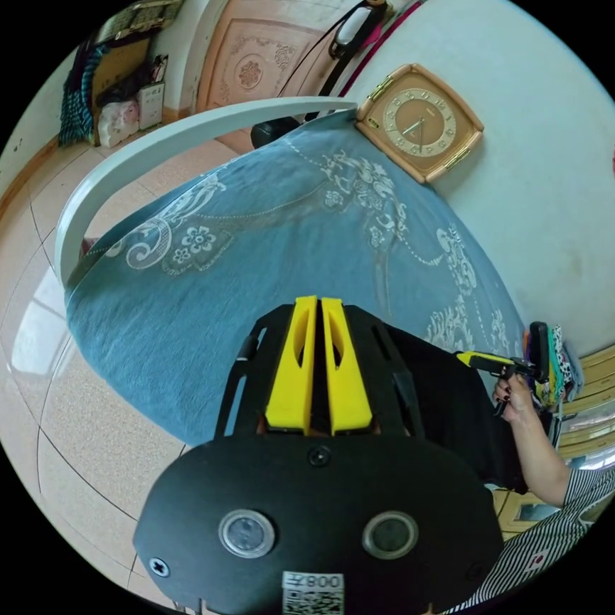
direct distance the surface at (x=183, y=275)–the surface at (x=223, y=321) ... 10.0 cm
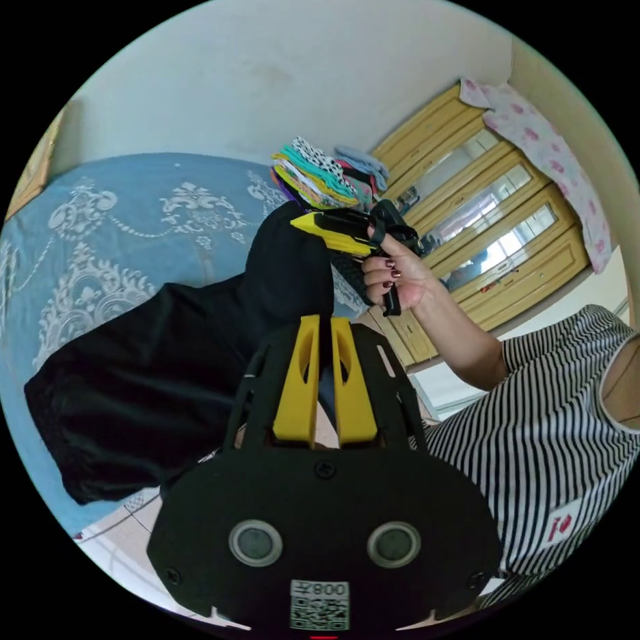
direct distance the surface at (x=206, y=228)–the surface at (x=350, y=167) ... 144.4 cm
